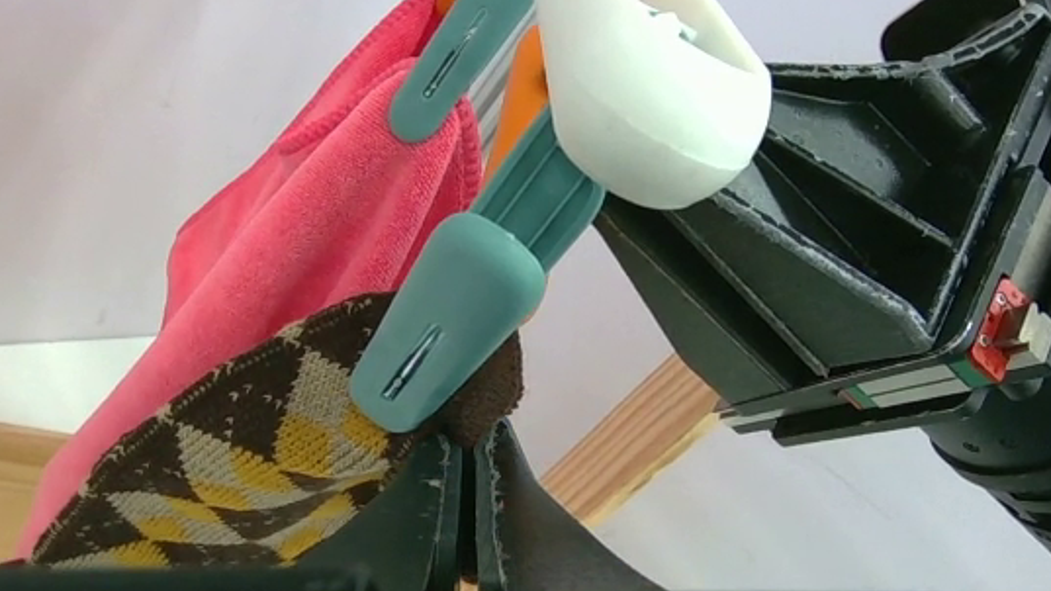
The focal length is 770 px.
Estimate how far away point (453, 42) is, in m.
0.197
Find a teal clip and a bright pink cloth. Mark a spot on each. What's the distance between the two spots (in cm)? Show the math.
Teal clip: pixel (439, 73), depth: about 20.2 cm
Bright pink cloth: pixel (325, 222), depth: about 20.9 cm
Difference across the image: about 4.9 cm
Depth difference = 20.9 - 20.2 = 0.7 cm
Straight-line distance = sqrt(difference across the image^2 + depth difference^2) = sqrt(4.9^2 + 0.7^2) = 4.9 cm
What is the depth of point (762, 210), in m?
0.139
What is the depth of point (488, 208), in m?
0.109
